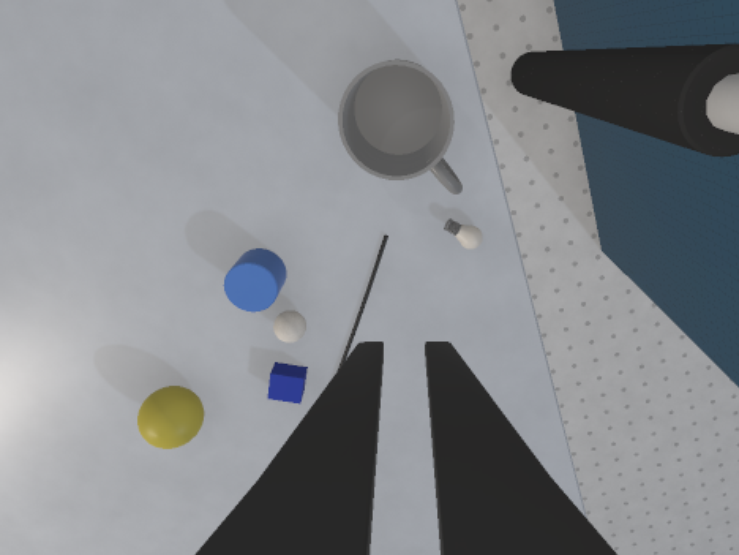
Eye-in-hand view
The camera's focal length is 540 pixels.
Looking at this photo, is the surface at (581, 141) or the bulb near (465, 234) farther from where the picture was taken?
The surface at (581, 141)
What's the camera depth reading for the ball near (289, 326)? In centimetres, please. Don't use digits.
Fifty-one centimetres
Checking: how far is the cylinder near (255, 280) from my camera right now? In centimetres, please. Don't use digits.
Forty-nine centimetres
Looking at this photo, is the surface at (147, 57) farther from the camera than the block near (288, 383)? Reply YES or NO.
NO
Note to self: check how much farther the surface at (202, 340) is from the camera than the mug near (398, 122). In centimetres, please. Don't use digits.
Ten centimetres
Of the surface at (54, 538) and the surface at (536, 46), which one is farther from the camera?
The surface at (536, 46)
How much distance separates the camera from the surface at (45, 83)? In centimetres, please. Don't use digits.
Forty-seven centimetres
